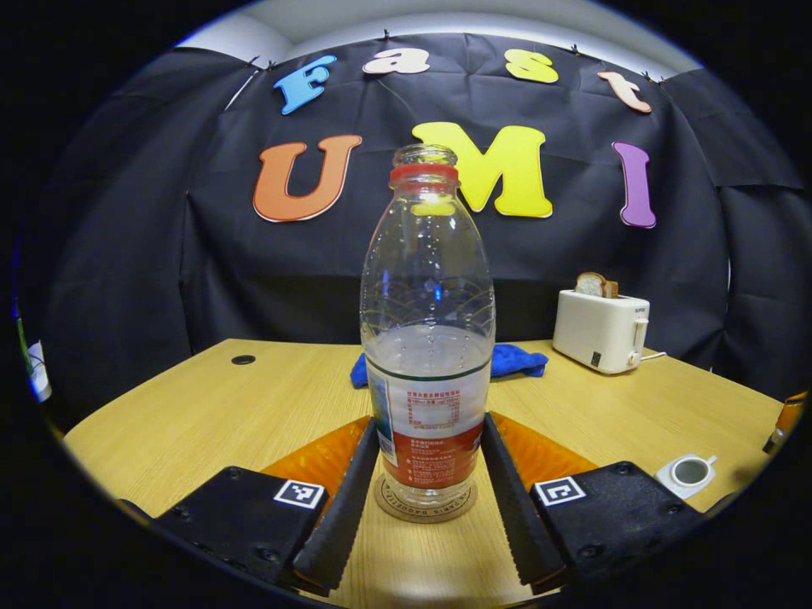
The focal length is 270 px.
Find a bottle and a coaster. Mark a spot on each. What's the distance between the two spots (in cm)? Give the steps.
Bottle: at (427, 336), depth ≈ 9.4 cm
Coaster: at (424, 505), depth ≈ 12.1 cm
Offset across the image ≈ 12.1 cm
Depth offset = 12.1 − 9.4 = 2.7 cm
Total distance = √(offset across the image² + depth offset²) = √(12.1² + 2.7²) = 12.4 cm
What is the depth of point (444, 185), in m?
0.100
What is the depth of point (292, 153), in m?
0.521
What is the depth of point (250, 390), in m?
0.326
